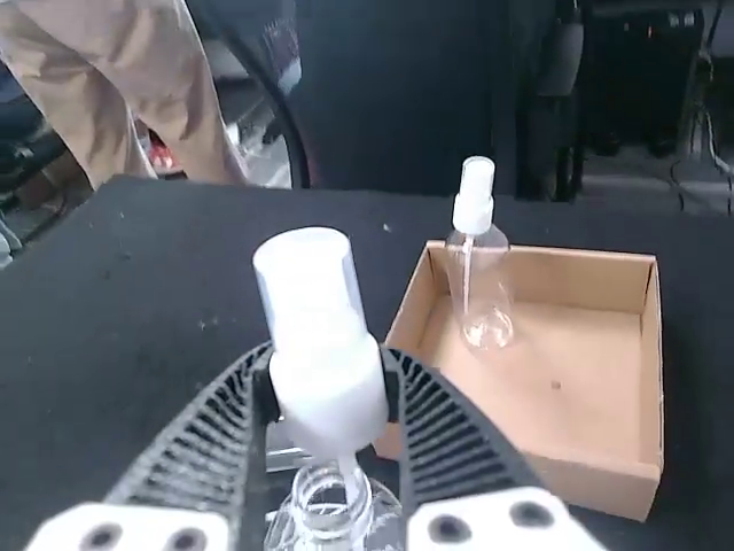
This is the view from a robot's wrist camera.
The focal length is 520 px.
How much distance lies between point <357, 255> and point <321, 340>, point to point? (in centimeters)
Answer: Best guess: 35.3 cm.
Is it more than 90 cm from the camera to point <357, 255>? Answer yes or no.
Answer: no
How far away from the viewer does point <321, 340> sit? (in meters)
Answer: 0.114 m from the camera.
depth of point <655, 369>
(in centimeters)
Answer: 29.3 cm, roughly.
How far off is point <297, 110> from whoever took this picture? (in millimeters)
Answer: About 754 mm from the camera.
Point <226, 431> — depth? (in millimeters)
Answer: Estimated at 98 mm.
